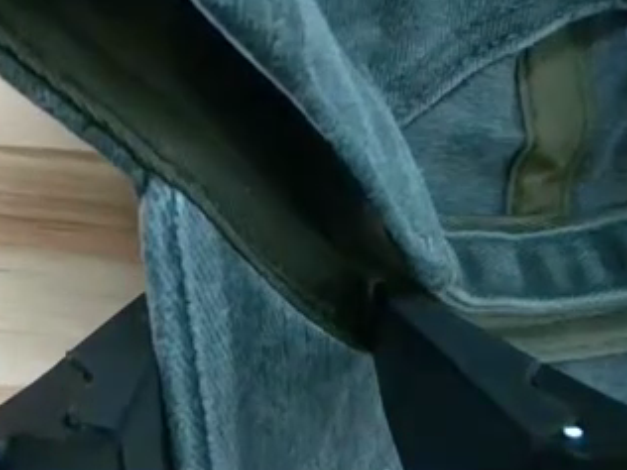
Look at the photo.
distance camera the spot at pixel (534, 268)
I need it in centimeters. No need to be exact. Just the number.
13
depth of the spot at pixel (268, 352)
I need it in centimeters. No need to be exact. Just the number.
10
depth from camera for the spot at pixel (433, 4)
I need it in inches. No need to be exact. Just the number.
5
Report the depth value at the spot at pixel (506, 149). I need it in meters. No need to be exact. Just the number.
0.12
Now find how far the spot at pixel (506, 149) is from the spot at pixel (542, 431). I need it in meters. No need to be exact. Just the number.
0.07
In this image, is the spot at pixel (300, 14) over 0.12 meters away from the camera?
no
